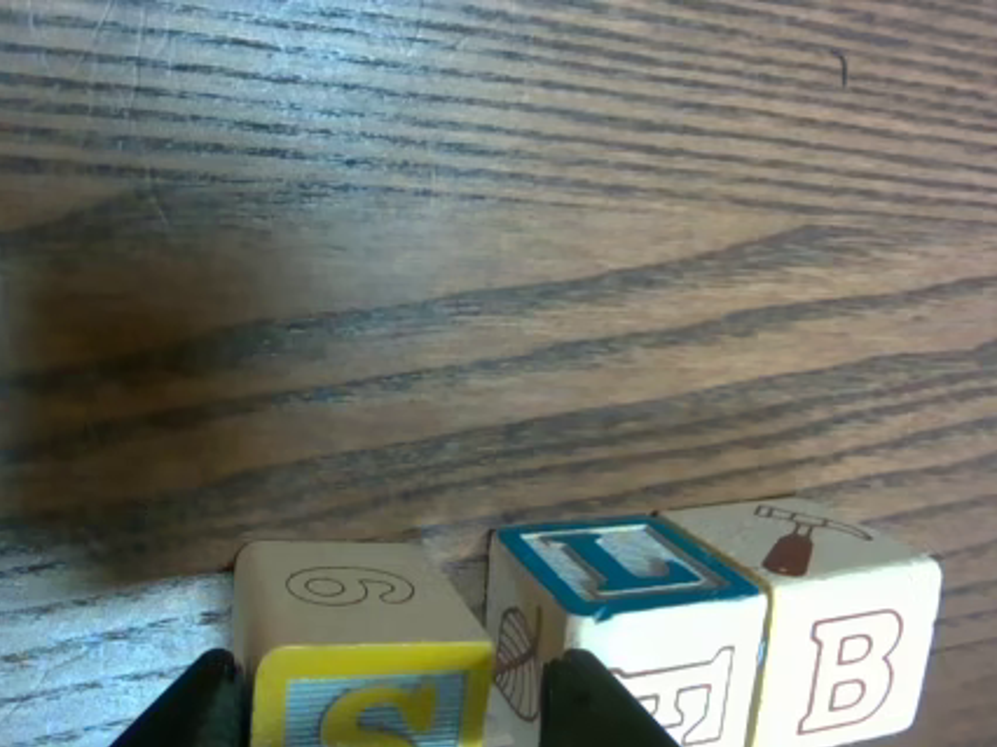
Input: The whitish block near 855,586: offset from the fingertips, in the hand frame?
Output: right: 6.8 centimetres, up: 0.4 centimetres, forward: 1.6 centimetres
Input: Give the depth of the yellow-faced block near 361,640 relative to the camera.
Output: 9.0 centimetres
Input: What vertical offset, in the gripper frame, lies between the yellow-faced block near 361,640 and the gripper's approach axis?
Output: up: 0.9 centimetres
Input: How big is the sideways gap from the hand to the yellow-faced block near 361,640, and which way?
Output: left: 0.2 centimetres
